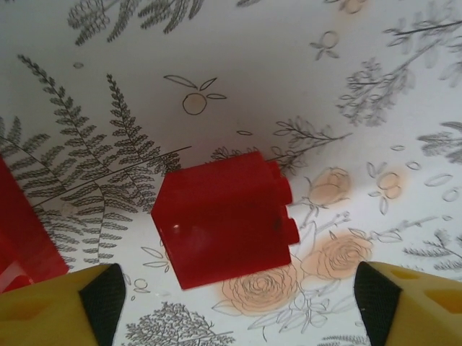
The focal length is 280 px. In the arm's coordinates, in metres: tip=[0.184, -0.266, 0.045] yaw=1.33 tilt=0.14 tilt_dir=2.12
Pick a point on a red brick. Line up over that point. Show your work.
Red brick: pixel (219, 220)
Spot straight below the gripper: (238, 276)
Offset right in the image ≈ -0.005 m
Offset up in the image ≈ 0.022 m
Image right, in the arm's axes = (cos(yaw), sin(yaw)) = (cos(1.33), sin(1.33)) = (0.238, 0.971)
Image up, in the arm's axes = (-sin(yaw), cos(yaw)) = (-0.971, 0.238)
Move = offset right * image right + offset up * image up = -0.005 * (0.238, 0.971) + 0.022 * (-0.971, 0.238) = (-0.023, 0.000) m
Target = tip + move = (0.184, -0.266) + (-0.023, 0.000) = (0.161, -0.266) m
Length of the move = sqrt((-0.023)^2 + 0.000^2) = 0.023 m
Already lined up (within 0.02 m)? 0.023 >= 0.02, so no
